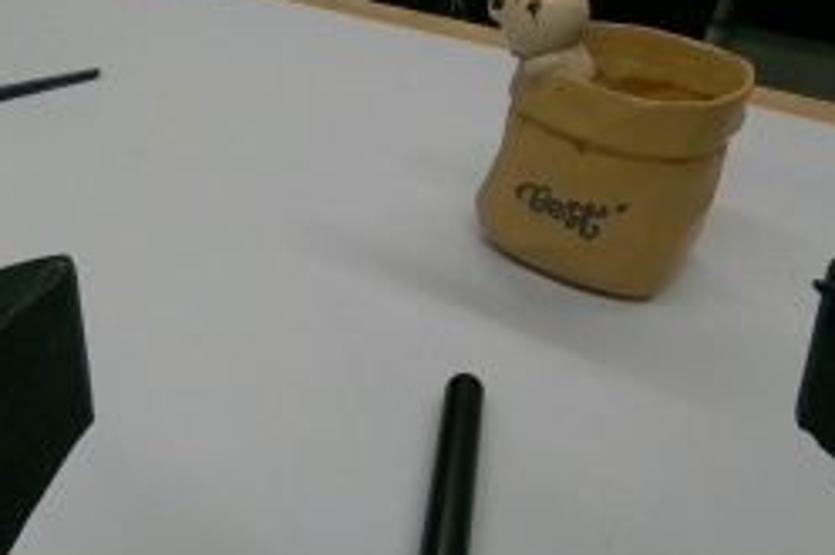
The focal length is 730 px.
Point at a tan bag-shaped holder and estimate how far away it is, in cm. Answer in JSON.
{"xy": [614, 159], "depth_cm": 23.1}
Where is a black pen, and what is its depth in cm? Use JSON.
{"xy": [446, 499], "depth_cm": 17.8}
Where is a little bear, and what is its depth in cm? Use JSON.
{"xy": [540, 21], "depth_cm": 22.7}
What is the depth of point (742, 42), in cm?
155.9
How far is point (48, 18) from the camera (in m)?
0.506
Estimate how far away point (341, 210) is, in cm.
31.0
